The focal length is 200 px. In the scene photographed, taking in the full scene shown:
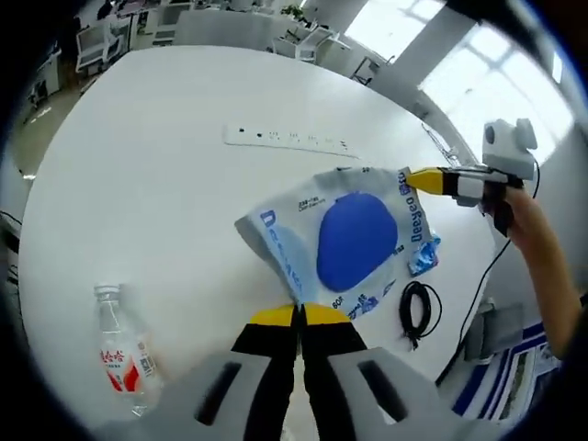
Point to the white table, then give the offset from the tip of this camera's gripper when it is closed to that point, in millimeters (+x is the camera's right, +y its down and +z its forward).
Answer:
[147,175], offset (-208, -111, 78)

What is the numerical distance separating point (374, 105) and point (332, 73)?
0.806 ft

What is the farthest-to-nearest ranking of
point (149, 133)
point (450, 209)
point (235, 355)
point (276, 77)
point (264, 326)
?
point (450, 209) > point (276, 77) > point (149, 133) > point (264, 326) > point (235, 355)

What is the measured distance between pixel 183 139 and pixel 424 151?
36.45 inches

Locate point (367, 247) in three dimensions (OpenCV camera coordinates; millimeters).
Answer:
(59, 25, 161)

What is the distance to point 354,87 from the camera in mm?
719

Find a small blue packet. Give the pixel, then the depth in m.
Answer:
(424, 257), 0.346 m

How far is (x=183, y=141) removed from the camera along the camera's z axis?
249 mm

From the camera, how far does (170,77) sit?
30.3 centimetres

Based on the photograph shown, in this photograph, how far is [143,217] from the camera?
18.1 centimetres

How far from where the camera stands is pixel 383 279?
0.171 meters

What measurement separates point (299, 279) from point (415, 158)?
28.15 inches

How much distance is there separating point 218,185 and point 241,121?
15.2 cm

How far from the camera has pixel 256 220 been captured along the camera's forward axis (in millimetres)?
111

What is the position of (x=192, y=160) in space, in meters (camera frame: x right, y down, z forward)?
(-0.156, -0.085, 0.243)

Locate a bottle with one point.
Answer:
[119,354]

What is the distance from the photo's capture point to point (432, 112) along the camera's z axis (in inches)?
68.75

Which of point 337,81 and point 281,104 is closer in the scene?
point 281,104

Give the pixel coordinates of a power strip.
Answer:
(289, 141)

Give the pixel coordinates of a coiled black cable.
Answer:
(415, 310)

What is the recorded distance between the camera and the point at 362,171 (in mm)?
173

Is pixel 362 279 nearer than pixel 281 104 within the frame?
Yes
